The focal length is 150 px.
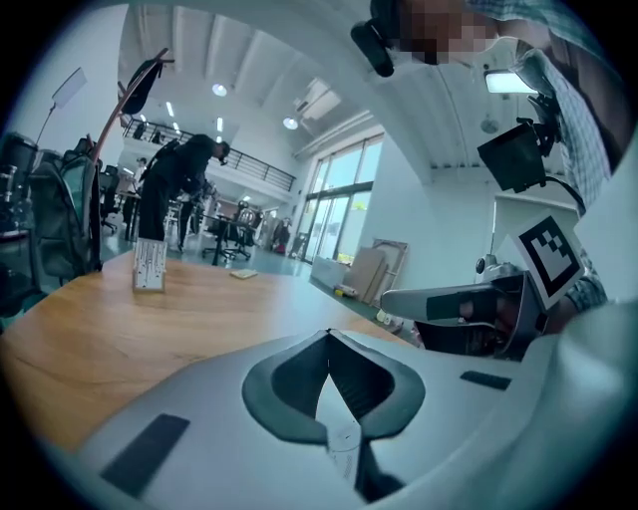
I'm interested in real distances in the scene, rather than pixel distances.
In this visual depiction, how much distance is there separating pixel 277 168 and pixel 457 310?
6.760 m

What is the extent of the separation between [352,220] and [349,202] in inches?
22.60

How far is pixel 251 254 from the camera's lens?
3.729 metres

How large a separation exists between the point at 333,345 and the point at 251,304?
0.456m

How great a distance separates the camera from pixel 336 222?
4360 mm

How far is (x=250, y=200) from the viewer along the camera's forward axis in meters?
5.504

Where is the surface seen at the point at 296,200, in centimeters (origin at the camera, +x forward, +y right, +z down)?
(570.1, -109.8, -212.3)

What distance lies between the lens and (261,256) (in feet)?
12.840

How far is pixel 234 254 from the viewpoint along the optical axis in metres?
2.804

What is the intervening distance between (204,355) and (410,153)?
2729 mm

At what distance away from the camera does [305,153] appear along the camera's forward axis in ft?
18.197

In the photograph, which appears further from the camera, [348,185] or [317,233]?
[317,233]

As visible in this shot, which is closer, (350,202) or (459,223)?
(459,223)

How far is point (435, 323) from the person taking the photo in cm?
9.7

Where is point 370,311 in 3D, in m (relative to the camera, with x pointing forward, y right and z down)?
(2.246, 0.723, 0.900)

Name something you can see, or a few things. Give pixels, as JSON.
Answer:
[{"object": "book", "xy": [339, 409]}]

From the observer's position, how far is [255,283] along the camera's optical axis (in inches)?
26.09

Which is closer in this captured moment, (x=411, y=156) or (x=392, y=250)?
(x=411, y=156)
